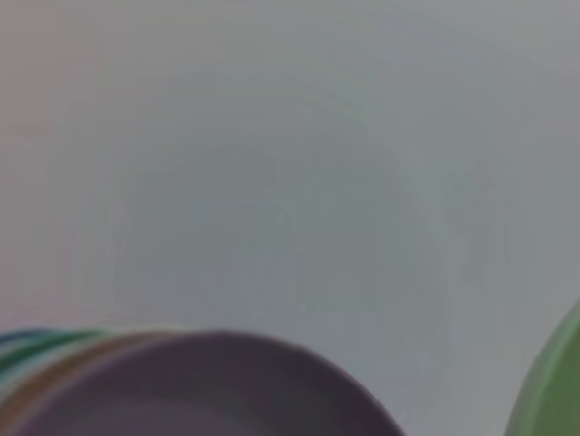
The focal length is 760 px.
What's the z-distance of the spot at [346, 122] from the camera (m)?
roughly 0.490 metres

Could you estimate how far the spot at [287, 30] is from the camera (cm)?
roughly 48.1 centimetres

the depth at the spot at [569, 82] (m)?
roughly 0.540 metres

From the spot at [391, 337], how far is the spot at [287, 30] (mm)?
roughly 205 millimetres

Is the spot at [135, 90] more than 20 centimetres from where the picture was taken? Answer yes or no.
yes

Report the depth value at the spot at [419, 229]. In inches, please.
roughly 19.7 inches

